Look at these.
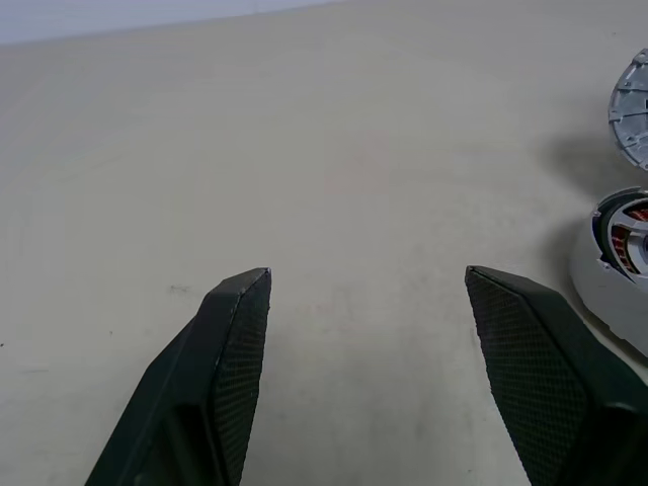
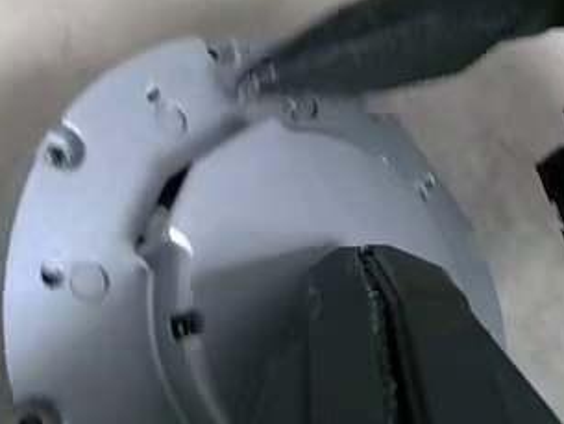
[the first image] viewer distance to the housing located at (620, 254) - 16 cm.
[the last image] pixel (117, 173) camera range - 10 cm.
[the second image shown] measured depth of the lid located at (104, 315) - 9 cm.
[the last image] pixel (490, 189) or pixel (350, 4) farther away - Pixel (490, 189).
